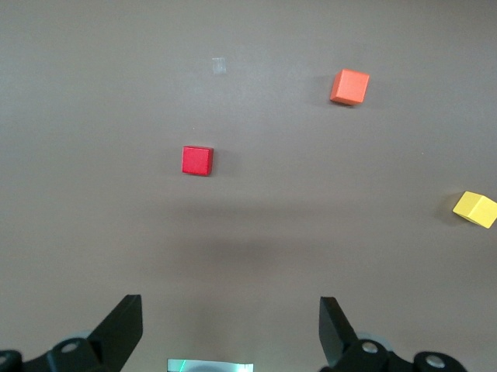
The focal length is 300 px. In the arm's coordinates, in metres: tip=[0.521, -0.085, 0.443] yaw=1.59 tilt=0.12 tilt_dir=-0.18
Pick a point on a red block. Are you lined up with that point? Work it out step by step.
Red block: at (197, 158)
Going straight down, the gripper lands at: (251, 174)
Error right in the image ≈ -0.096 m
Error up in the image ≈ 0.039 m
Image right, in the arm's axes = (cos(yaw), sin(yaw)) = (cos(1.59), sin(1.59)) = (-0.019, 1.000)
Image up, in the arm's axes = (-sin(yaw), cos(yaw)) = (-1.000, -0.019)
Move = error right × image right + error up × image up = -0.096 × (-0.019, 1.000) + 0.039 × (-1.000, -0.019) = (-0.037, -0.097) m
New position = tip + move = (0.521, -0.085) + (-0.037, -0.097) = (0.484, -0.182) m
Length of the move = √((-0.037)² + (-0.097)²) = 0.104 m
Lined up (within 0.02 m)? 0.104 ≥ 0.02, so no
